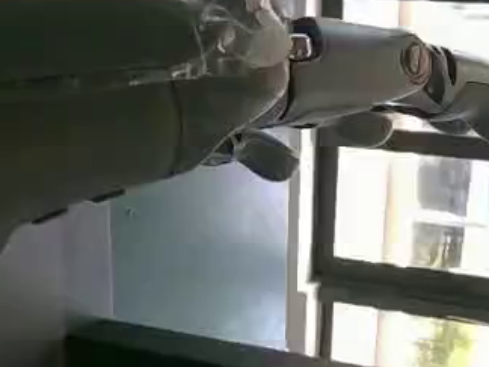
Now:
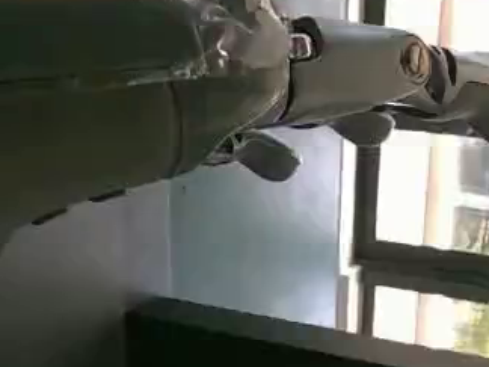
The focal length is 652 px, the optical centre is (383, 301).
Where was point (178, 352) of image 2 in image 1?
out of view
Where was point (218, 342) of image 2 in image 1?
[158, 362]
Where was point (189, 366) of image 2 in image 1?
out of view
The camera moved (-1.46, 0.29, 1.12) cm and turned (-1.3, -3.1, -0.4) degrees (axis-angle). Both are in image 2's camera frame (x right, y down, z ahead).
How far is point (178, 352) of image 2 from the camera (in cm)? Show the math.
Match in image 1: out of view, so can't triangulate
Estimated depth ≈ 36.1 cm
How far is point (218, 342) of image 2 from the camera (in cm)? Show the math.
Match in image 1: (158, 362)
Lens distortion: small
With the camera's turn undone = (158, 362) rotated by (1.3, 3.1, 0.4) degrees = (197, 345)
Disparity in x = 197 − 218 = -21 px
Pixels from centre = 197 − 383 = -186 px
Depth = (focal length × move right − pixels from centre × move ahead) ÷ disparity = (652 × (-1.46) − (-186) × 1.12) ÷ (-21) = (-951.92 − (-208.32)) ÷ (-21) = -743.6 ÷ (-21) = 35.4 cm
